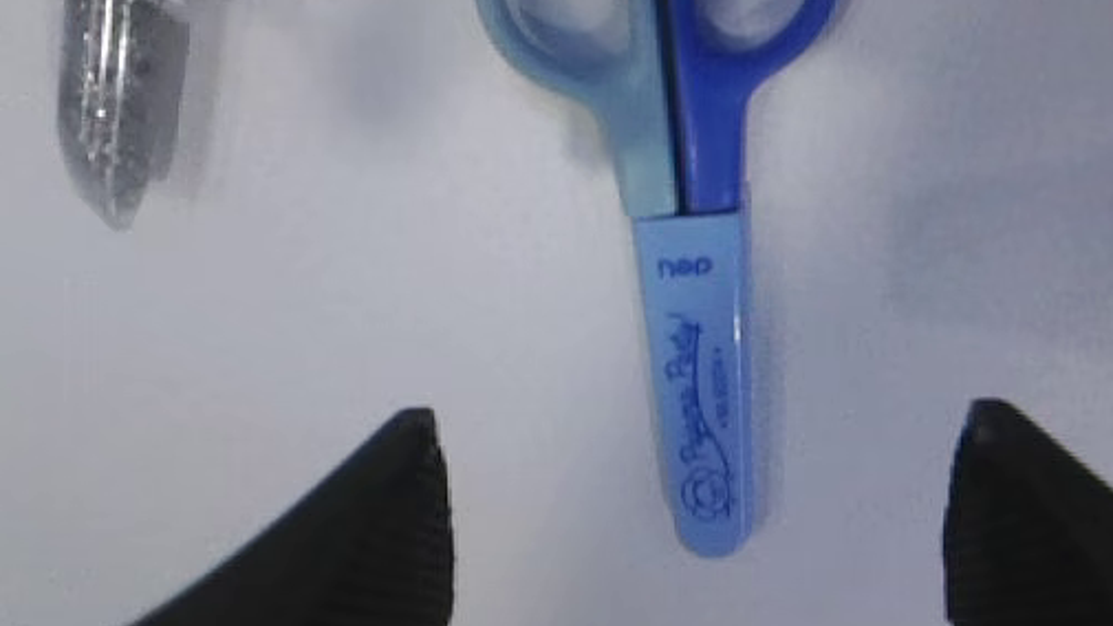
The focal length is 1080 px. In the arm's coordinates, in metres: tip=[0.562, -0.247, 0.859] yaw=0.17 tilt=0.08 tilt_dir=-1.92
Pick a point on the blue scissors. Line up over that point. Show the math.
Blue scissors: at (677, 197)
Spot straight below the gripper: (700, 202)
Offset right in the image ≈ -0.003 m
Offset up in the image ≈ 0.001 m
Image right, in the arm's axes = (cos(yaw), sin(yaw)) = (cos(0.17), sin(0.17)) = (0.986, 0.169)
Image up, in the arm's axes = (-sin(yaw), cos(yaw)) = (-0.169, 0.986)
Move = offset right * image right + offset up * image up = -0.003 * (0.986, 0.169) + 0.001 * (-0.169, 0.986) = (-0.003, 0.000) m
Goal = tip + move = (0.562, -0.247) + (-0.003, 0.000) = (0.559, -0.247) m
Length of the move = sqrt((-0.003)^2 + 0.000^2) = 0.003 m
Lined up before moving (within 0.02 m)? 0.003 < 0.02, so yes
